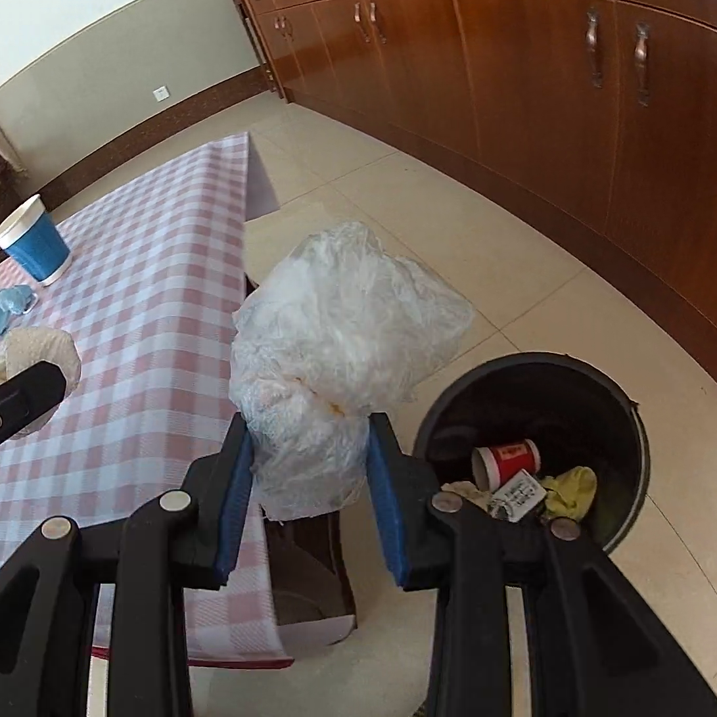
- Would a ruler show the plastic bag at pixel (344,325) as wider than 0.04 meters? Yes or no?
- yes
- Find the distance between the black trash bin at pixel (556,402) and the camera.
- 0.403 meters
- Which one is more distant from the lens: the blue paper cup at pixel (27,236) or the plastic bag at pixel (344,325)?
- the blue paper cup
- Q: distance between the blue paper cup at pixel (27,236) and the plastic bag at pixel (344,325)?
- 0.384 meters
